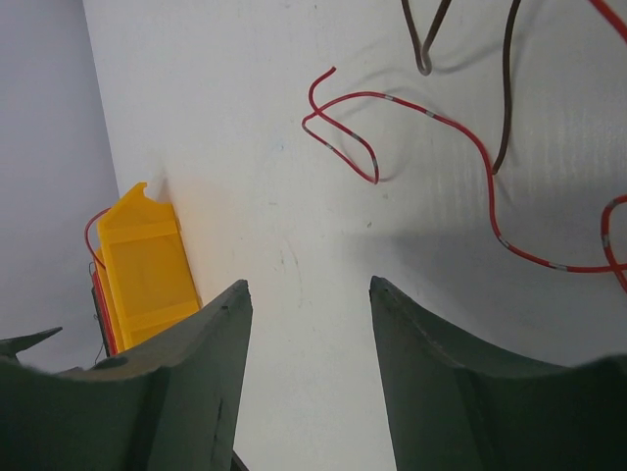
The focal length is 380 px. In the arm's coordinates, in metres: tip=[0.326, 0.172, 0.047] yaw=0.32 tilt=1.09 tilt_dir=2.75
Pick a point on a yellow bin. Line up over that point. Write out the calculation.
Yellow bin: at (151, 289)
Spot straight below the gripper: (379, 268)
Error right in the image ≈ -0.291 m
Error up in the image ≈ -0.100 m
Image right, in the arm's axes = (cos(yaw), sin(yaw)) = (cos(0.32), sin(0.32)) = (0.949, 0.315)
Image up, in the arm's axes = (-sin(yaw), cos(yaw)) = (-0.315, 0.949)
Move = error right × image right + error up × image up = -0.291 × (0.949, 0.315) + (-0.100) × (-0.315, 0.949) = (-0.245, -0.187) m
New position = tip + move = (0.326, 0.172) + (-0.245, -0.187) = (0.081, -0.015) m
Length of the move = √((-0.245)² + (-0.187)²) = 0.308 m
Already lined up (within 0.02 m)? 0.308 ≥ 0.02, so no
